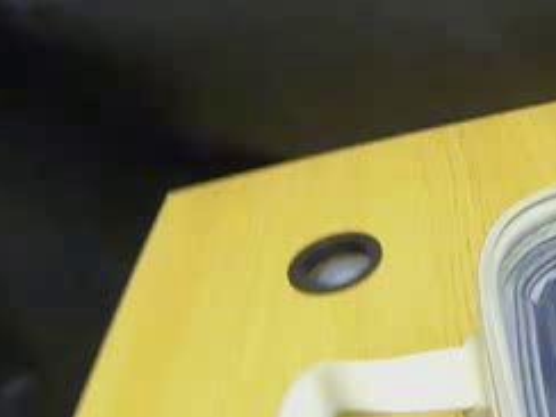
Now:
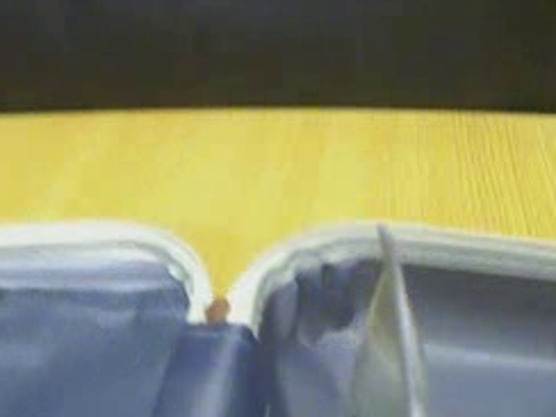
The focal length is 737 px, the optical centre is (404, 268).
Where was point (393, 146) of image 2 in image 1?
out of view
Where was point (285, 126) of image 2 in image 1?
out of view
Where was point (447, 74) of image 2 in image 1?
out of view
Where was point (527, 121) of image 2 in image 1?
out of view
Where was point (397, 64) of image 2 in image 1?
out of view
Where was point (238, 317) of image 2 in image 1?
out of view
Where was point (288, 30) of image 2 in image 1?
out of view
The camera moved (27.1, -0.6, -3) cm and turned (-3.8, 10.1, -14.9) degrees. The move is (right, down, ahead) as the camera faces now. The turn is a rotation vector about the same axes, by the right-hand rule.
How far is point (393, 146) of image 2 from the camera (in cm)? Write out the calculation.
Same point in image 1: out of view, so can't triangulate
Depth ≈ 52.2 cm
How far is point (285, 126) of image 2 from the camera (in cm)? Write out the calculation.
Same point in image 1: out of view, so can't triangulate
Depth ≈ 54.0 cm
